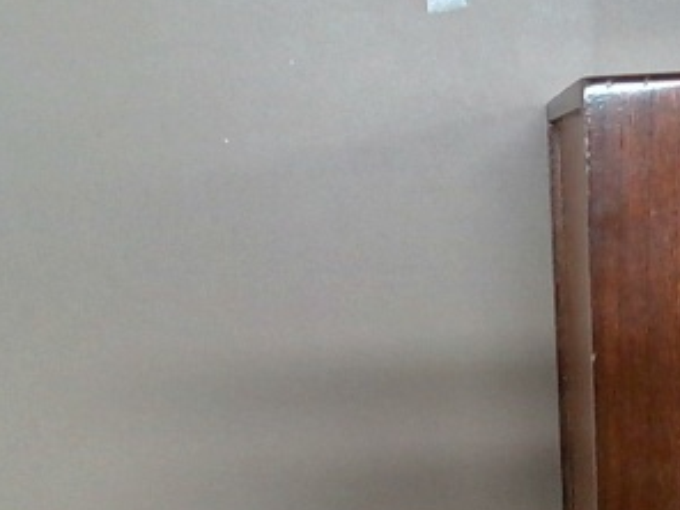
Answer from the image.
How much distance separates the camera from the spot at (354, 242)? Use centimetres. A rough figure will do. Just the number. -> 58
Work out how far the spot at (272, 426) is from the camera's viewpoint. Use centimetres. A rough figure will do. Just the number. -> 60
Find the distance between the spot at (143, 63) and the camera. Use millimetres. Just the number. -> 583
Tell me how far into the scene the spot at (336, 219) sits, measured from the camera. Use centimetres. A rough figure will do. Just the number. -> 58
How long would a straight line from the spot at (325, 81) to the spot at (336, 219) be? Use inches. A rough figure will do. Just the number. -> 3
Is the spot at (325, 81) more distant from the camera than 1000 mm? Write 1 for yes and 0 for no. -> 0
